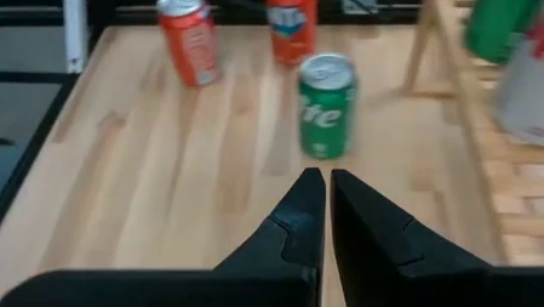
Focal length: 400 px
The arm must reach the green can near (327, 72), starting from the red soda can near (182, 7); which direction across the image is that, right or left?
right
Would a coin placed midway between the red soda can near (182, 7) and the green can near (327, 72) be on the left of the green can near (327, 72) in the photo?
yes
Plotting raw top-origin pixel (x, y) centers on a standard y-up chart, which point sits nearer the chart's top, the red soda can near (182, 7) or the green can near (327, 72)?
the green can
